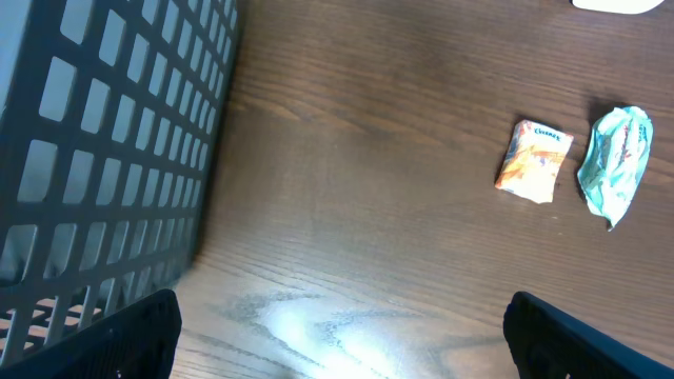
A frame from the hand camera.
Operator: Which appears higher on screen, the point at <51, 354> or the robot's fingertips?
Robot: the robot's fingertips
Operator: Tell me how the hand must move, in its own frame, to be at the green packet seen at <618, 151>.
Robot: right by 273mm, down by 39mm and forward by 244mm
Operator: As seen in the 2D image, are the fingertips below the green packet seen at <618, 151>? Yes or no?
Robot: yes
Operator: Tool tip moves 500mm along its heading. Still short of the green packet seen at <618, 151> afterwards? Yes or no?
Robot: no
